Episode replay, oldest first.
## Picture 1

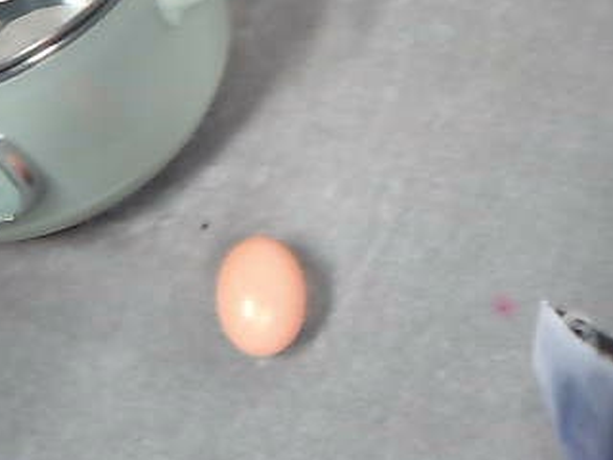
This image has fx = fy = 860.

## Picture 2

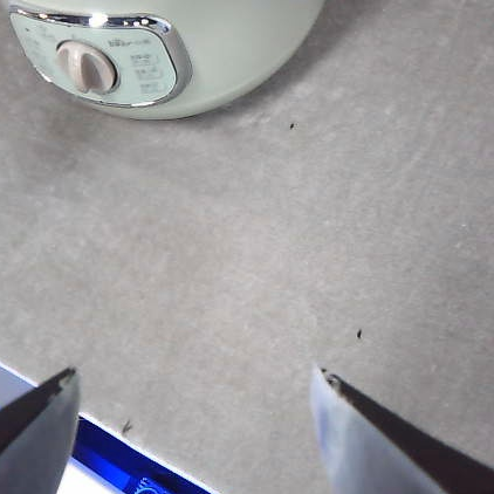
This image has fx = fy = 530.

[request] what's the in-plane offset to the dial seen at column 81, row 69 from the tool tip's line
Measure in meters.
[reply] left: 0.076 / up: 0.075
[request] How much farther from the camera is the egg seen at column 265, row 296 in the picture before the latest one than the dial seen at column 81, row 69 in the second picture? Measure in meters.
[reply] 0.068
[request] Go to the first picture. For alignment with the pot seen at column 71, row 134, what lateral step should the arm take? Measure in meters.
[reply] left: 0.088
